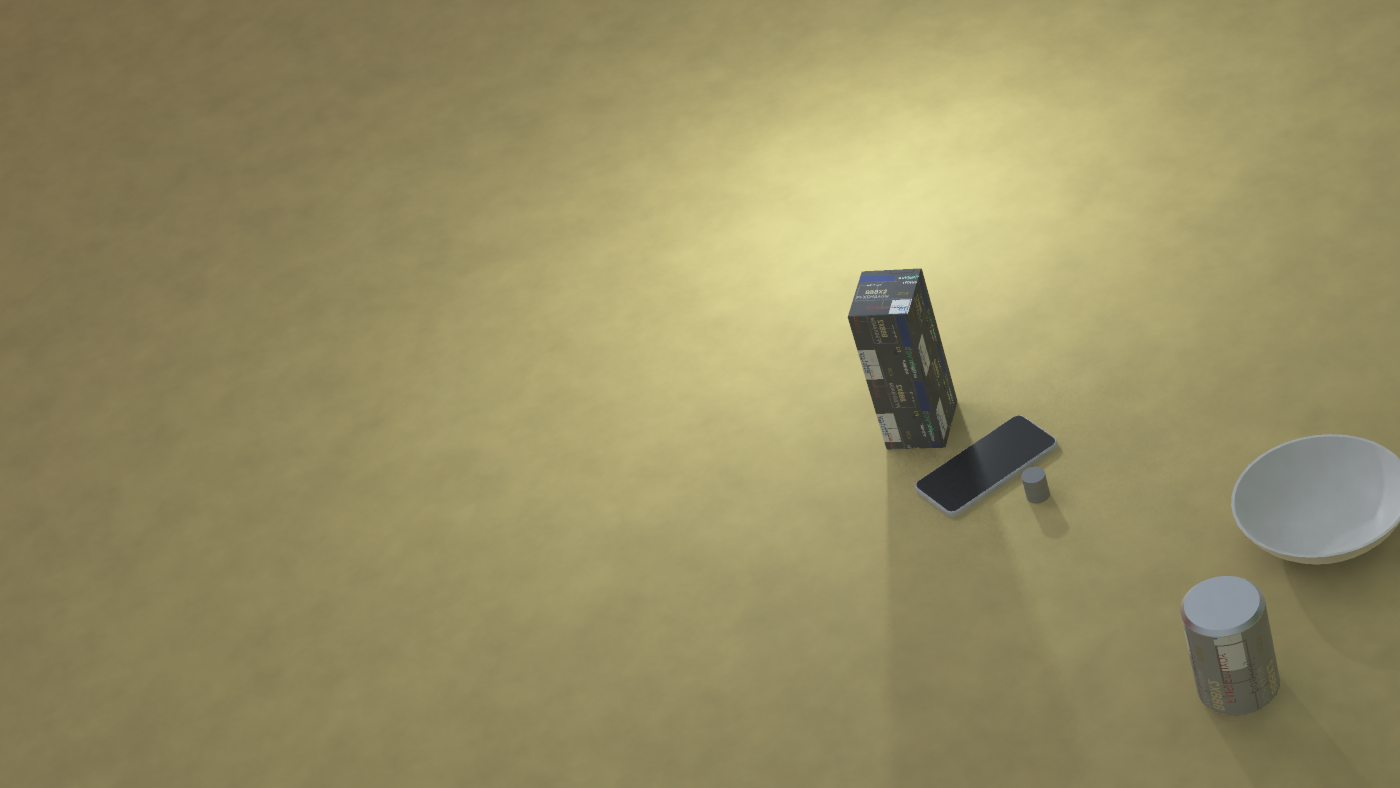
[request] Estimate how far from the lens the phone at x=986, y=466 is.
a. 146 cm b. 286 cm
[reply] b
[request] Roughly how far is the phone at x=986, y=466 from the can at x=1230, y=645 in the actual scene?
a. 45 cm b. 30 cm
[reply] a
[request] Work out which of the can at x=1230, y=645 and the spot at pixel x=918, y=459 is closer to the camera.
a. the spot at pixel x=918, y=459 b. the can at x=1230, y=645
[reply] b
[request] Relative to the camera, is the spot at pixel x=473, y=176 nearer than the spot at pixel x=1348, y=519?
a. Yes b. No
[reply] b
[request] Estimate how far from the lens the box at x=903, y=358 is.
a. 597 cm b. 284 cm
[reply] b
[request] How far apart are the bowl at x=1319, y=498 and the box at x=903, y=358 in real space, point to point?
a. 418 cm b. 43 cm c. 196 cm d. 92 cm
[reply] b
